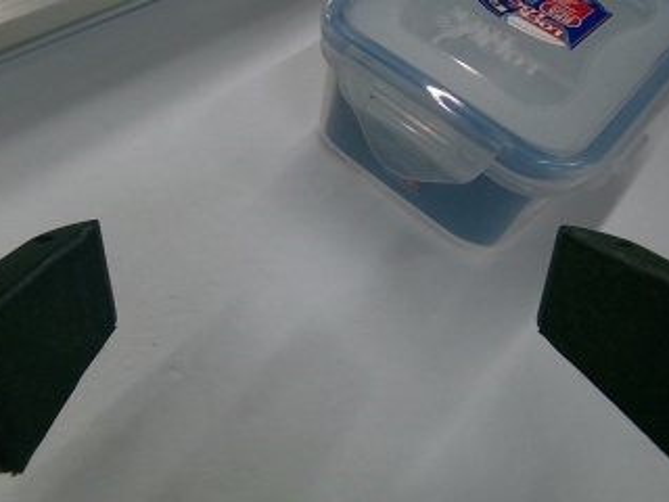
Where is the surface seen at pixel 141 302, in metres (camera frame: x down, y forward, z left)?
(0.015, 0.130, 0.057)

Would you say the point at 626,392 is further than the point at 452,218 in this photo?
No

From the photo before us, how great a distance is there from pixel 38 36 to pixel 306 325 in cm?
16.0

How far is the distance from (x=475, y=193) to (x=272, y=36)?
0.407 feet

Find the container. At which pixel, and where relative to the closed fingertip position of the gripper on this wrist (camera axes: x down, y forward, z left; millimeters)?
(521, 99), offset (-43, 15, -50)

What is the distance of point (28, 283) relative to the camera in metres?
0.064

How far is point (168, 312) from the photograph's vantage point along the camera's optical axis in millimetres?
130

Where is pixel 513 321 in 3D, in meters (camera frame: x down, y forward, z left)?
(0.022, 0.149, -0.056)

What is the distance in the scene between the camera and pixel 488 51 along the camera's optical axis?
134 mm

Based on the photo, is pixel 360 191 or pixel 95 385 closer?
pixel 95 385

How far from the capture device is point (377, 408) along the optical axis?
0.415ft

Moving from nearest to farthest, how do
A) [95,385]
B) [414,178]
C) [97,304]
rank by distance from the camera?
[97,304] < [95,385] < [414,178]

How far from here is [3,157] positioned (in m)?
0.147

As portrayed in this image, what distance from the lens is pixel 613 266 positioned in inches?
3.13

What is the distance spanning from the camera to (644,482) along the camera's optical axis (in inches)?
5.11

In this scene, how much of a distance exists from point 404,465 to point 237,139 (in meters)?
0.123

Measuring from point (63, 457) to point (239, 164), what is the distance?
4.15 inches

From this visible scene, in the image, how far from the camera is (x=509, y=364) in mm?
141
